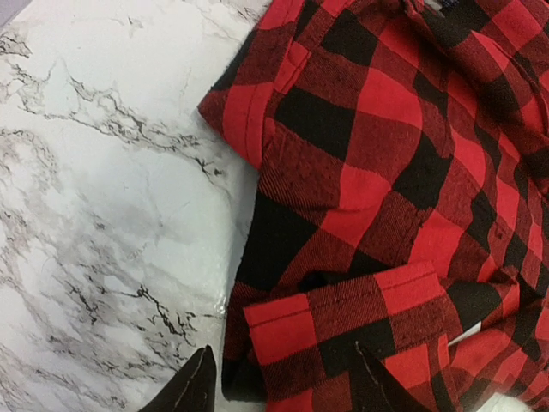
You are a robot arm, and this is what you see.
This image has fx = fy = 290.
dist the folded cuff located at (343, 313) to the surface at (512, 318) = 13.4 centimeters
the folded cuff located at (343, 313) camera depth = 12.2 centimeters
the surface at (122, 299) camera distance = 11.5 centimeters
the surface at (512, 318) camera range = 14.3 centimeters
